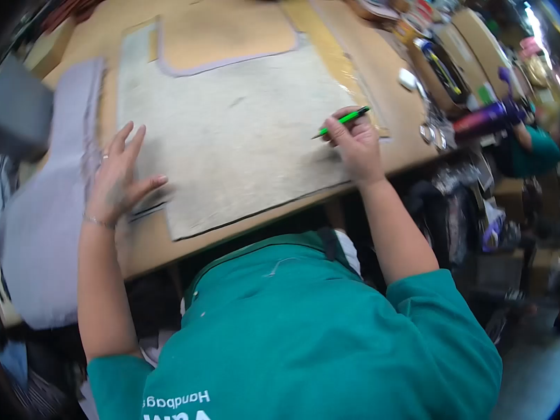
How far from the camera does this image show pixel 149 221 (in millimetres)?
276

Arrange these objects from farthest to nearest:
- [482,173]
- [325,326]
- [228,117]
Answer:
[482,173] > [228,117] > [325,326]

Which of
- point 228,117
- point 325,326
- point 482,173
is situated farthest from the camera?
point 482,173

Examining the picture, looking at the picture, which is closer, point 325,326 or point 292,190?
point 325,326

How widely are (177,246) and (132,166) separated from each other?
0.128 metres

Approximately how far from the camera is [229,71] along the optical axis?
309mm

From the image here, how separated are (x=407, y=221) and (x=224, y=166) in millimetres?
269

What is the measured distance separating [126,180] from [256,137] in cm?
19.3

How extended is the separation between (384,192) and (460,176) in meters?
0.415

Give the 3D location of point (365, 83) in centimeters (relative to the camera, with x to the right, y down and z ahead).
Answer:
(17.0, -25.5, 35.5)

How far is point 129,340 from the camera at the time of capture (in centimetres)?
19.3

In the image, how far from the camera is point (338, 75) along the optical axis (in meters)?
0.343

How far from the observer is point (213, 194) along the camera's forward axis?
29.3 centimetres

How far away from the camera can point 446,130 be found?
0.385m

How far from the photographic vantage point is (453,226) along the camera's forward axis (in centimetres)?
48.7

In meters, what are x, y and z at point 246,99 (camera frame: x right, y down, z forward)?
(-0.055, -0.178, 0.312)

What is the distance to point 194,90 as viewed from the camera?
296 millimetres

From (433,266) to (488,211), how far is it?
70.6 cm

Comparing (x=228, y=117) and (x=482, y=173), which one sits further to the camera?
(x=482, y=173)

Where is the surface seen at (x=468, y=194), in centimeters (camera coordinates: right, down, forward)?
(60.5, -5.5, 49.5)

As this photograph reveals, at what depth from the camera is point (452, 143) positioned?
38.9 cm

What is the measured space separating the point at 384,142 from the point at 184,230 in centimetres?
36.6
